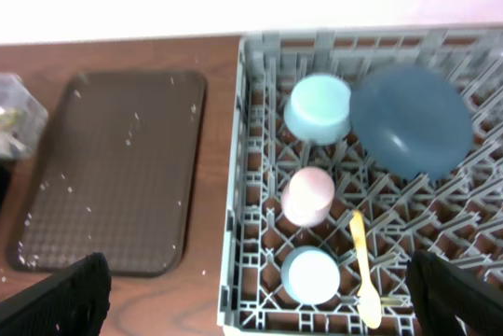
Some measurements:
What is the camera-relative position of the white-pink cup, in inches, with the axes x right, y down, z forward?
Answer: [2.7, 1.4, 14.9]
